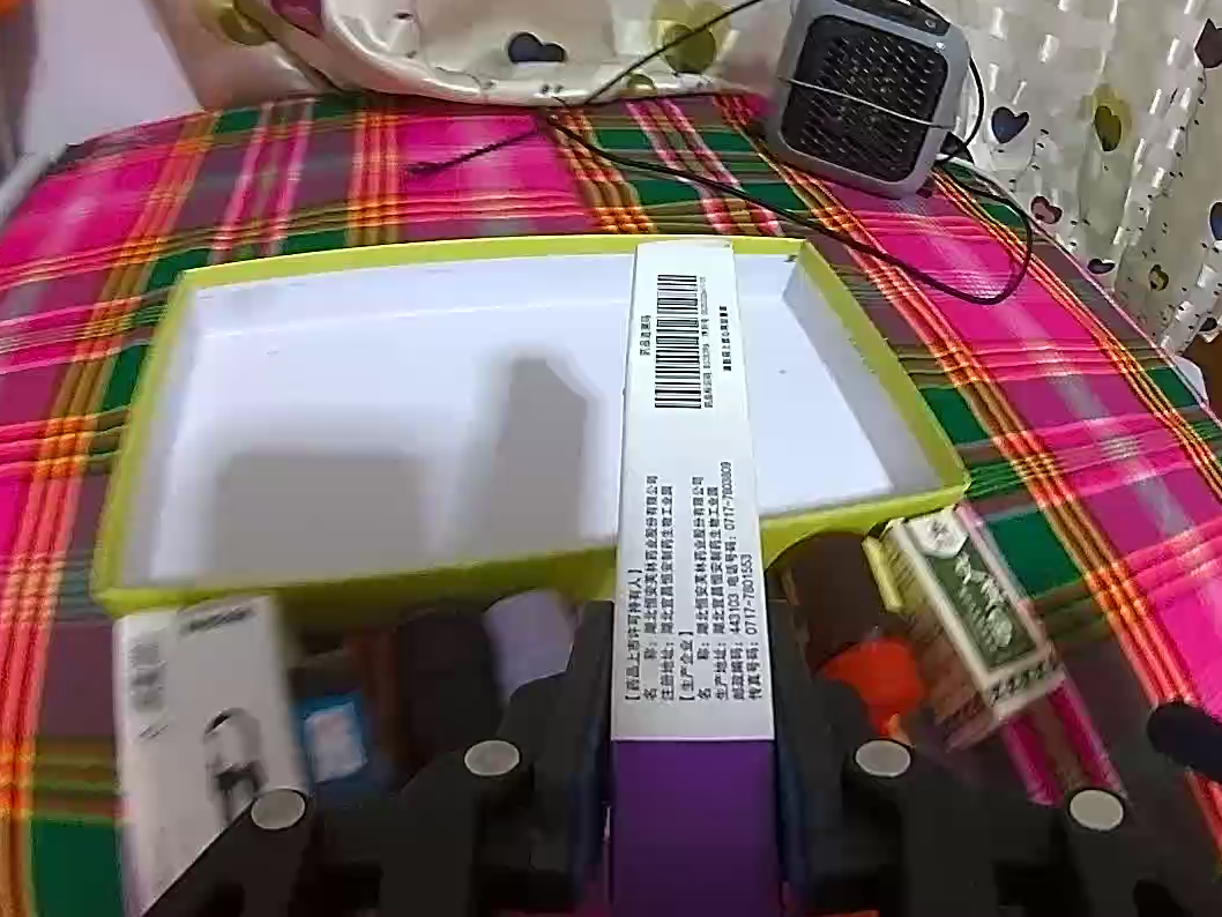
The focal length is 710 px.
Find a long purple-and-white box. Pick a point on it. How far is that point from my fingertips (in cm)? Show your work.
Where the fingertips would meet: at (684, 622), depth ≈ 13.1 cm
Long purple-and-white box: at (697, 895), depth ≈ 7.4 cm
Ahead = object depth − fingertip depth = 7.4 − 13.1 = -5.7 cm
Right of the fingertips ≈ 0.2 cm
Down from the fingertips ≈ 2.2 cm
Straight-line distance = √(ahead² + right² + down²) = √((-5.7)² + 0.2² + 2.2²) = 6.1 cm
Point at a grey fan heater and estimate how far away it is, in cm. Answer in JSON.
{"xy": [870, 66], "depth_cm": 39.4}
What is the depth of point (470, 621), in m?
0.180
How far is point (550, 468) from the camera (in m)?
0.242
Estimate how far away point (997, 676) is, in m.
0.184
